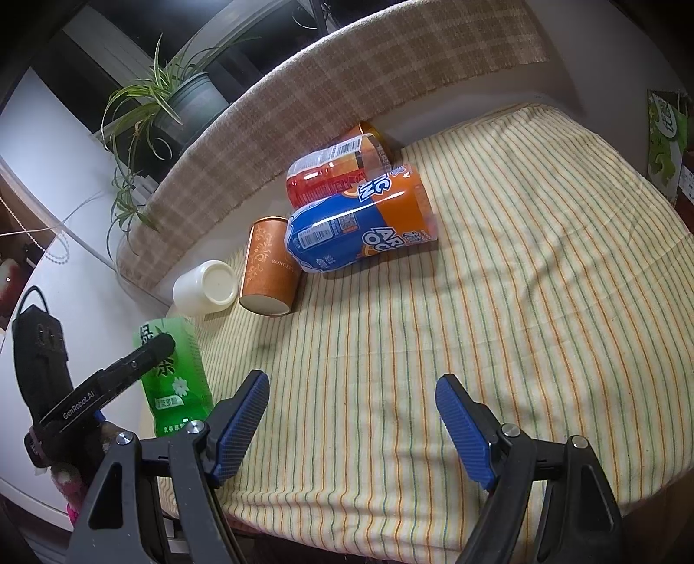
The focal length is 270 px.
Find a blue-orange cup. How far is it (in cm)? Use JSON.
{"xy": [360, 225], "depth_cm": 19.7}
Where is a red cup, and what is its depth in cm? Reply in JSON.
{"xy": [333, 174], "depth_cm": 23.5}
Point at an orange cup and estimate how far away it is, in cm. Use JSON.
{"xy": [271, 268], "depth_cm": 24.3}
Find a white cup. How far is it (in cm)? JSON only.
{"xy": [204, 286], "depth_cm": 31.1}
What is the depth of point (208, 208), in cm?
39.0
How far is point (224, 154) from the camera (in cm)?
31.7
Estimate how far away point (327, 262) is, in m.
0.229
